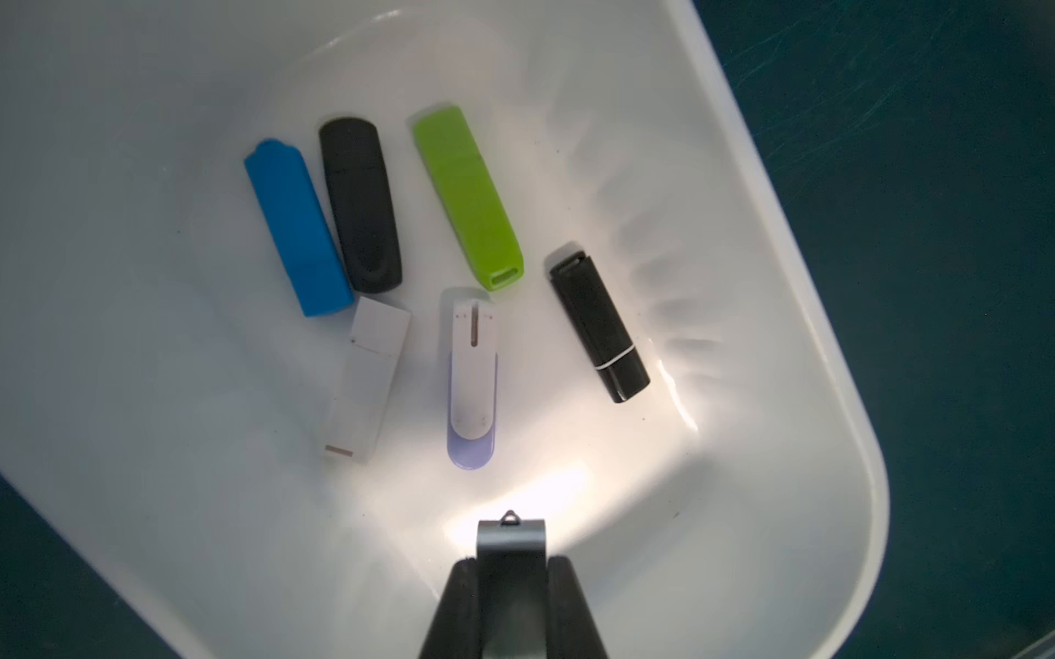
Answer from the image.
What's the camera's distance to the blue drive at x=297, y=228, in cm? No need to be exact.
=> 12 centimeters
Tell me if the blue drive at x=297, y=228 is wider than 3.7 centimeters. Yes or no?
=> no
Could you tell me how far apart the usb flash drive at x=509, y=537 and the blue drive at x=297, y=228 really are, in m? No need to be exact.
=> 0.11 meters
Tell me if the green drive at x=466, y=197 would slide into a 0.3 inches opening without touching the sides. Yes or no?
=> no
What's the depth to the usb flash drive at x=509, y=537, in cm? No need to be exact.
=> 8 centimeters
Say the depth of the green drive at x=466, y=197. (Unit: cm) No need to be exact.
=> 13 centimeters
